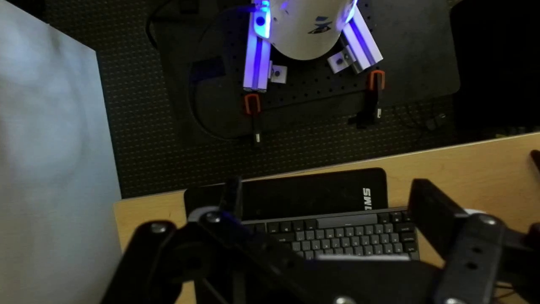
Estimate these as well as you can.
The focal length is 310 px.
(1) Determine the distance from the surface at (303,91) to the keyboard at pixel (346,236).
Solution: 30.0 cm.
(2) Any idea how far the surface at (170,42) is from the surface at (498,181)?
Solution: 73.0 cm.
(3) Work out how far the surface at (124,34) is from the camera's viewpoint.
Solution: 141.3 cm.
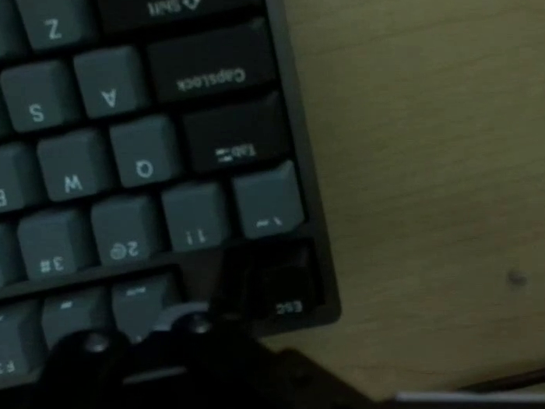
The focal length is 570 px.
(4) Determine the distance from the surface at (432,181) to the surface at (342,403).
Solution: 11.7 cm.
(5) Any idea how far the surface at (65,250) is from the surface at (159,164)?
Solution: 3.4 cm.
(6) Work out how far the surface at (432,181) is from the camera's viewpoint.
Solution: 18.8 cm.
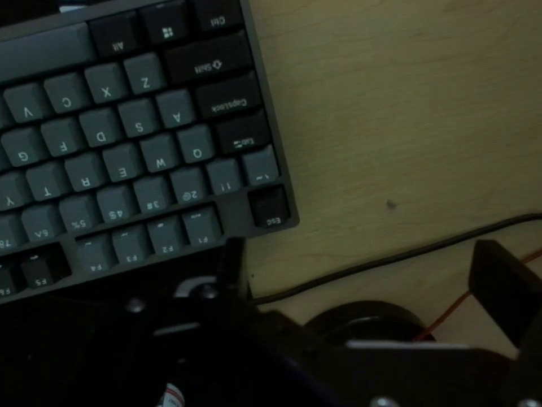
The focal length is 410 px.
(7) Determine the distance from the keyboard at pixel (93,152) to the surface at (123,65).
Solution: 4.6 cm.
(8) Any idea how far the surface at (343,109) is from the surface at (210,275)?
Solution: 13.4 cm.
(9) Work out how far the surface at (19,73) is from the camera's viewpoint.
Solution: 19.9 cm.
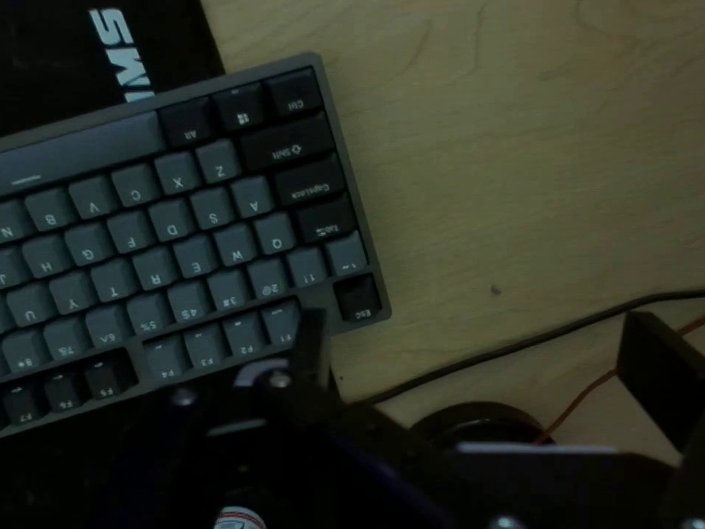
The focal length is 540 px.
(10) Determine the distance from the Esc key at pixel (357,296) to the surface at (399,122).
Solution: 9.3 cm.
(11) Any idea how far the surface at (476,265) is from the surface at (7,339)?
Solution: 23.6 cm.
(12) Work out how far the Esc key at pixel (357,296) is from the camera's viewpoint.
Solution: 26.4 cm.
